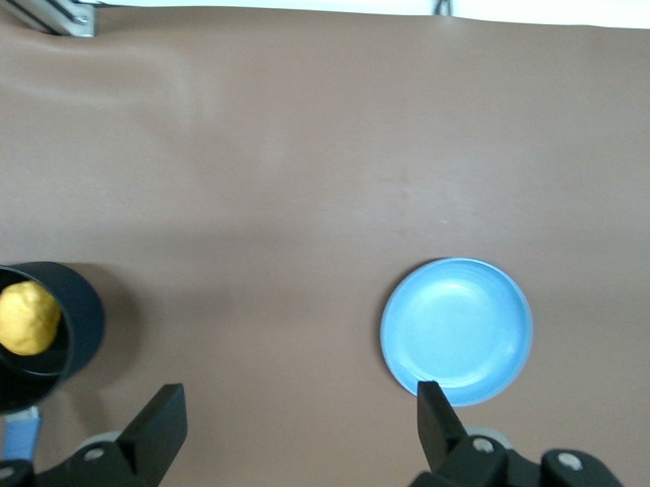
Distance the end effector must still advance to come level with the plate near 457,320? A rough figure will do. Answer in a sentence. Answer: In the gripper's forward direction, the gap from the tips to the plate near 457,320 measures 35 cm.
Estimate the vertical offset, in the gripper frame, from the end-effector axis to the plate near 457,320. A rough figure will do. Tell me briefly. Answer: Move the gripper 8 cm down.
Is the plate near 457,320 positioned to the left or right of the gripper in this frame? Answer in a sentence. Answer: Relative to the gripper, the plate near 457,320 is on the right.
